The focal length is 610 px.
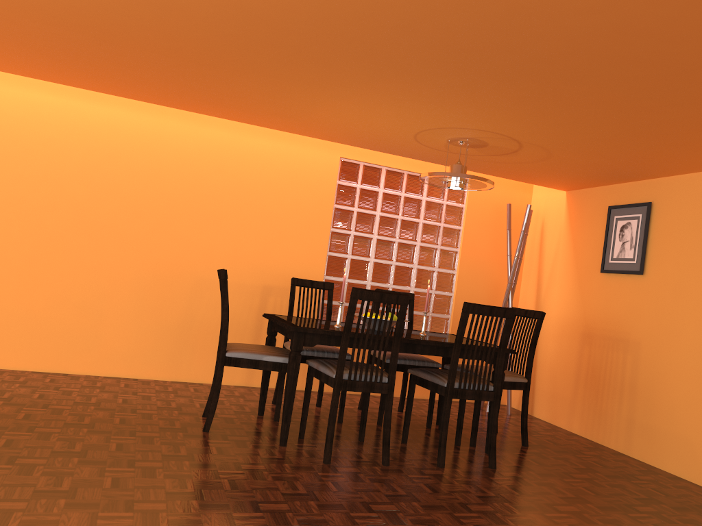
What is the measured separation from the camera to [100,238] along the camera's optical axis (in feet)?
12.9

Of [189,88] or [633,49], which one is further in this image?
[189,88]

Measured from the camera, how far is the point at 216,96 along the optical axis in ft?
10.7

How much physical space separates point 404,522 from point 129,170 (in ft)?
9.46

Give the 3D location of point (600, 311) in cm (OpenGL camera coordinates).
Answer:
(167, -32, -408)

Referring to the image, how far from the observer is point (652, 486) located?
3073 mm

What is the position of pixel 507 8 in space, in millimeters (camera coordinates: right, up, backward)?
(478, 777, -1854)

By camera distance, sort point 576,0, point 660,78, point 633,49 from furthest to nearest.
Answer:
point 660,78 → point 633,49 → point 576,0

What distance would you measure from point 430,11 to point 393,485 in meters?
1.84

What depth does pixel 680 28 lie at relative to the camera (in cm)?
183

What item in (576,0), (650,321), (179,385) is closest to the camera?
(576,0)

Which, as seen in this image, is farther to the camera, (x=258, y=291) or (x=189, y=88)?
(x=258, y=291)

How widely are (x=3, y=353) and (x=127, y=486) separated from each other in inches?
83.1

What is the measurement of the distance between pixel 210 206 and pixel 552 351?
2677 mm

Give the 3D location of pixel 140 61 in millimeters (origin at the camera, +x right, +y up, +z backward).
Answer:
(-986, 944, -2843)

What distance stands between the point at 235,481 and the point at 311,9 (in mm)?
1751

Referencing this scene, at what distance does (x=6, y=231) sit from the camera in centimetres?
375

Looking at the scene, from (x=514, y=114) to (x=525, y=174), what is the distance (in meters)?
1.39

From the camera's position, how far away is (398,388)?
4618 mm

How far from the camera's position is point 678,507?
9.10 feet

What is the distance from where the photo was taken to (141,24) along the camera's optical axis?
7.84 feet

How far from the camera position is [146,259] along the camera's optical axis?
4013mm

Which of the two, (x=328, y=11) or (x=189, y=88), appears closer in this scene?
(x=328, y=11)
